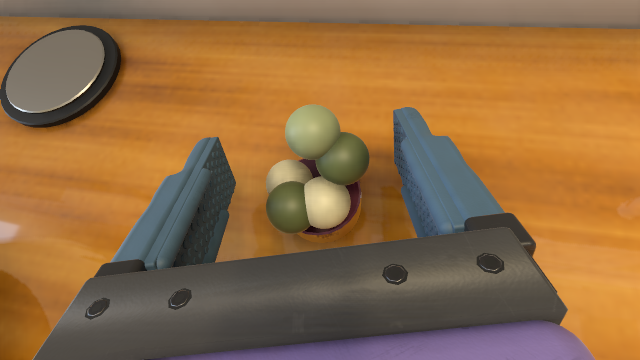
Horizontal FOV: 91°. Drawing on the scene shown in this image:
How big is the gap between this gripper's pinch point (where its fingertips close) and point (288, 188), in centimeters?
2.8

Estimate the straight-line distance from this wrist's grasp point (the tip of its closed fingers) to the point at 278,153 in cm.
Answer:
4.9

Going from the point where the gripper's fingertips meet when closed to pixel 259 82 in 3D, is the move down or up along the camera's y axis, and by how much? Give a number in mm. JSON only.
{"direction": "up", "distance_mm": 53}

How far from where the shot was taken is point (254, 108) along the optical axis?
0.21 m

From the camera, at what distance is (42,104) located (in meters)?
0.23

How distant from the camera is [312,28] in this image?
23.3 centimetres

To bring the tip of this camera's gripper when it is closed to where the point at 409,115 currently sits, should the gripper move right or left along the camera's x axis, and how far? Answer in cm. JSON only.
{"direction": "right", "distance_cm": 4.3}

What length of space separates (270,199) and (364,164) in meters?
0.04

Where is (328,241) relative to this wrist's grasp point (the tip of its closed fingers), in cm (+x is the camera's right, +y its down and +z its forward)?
(1.0, 4.8, 1.8)

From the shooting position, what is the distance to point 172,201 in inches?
4.28

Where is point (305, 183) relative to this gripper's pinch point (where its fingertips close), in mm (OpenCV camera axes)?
(-2, 17, -6)

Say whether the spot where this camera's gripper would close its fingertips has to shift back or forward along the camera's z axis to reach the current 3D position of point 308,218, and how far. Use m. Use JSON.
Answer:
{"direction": "back", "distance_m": 0.020}

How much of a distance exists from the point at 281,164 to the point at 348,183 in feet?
0.12

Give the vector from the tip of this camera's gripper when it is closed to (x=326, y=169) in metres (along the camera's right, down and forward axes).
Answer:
(0.008, 0.011, -0.024)

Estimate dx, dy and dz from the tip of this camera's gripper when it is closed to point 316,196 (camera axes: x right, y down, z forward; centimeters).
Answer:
(0.4, 2.2, -2.3)

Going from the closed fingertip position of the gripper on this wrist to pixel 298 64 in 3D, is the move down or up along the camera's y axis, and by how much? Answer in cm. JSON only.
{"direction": "up", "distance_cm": 6.6}

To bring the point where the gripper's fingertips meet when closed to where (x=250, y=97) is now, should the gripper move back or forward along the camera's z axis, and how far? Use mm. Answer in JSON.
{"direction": "forward", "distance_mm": 63}

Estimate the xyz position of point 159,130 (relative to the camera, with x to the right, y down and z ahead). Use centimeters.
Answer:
(-10.9, -3.4, 21.5)

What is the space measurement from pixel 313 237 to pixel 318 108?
67mm

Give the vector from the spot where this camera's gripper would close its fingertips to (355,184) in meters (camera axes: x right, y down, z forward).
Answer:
(0.023, 0.017, 0.008)
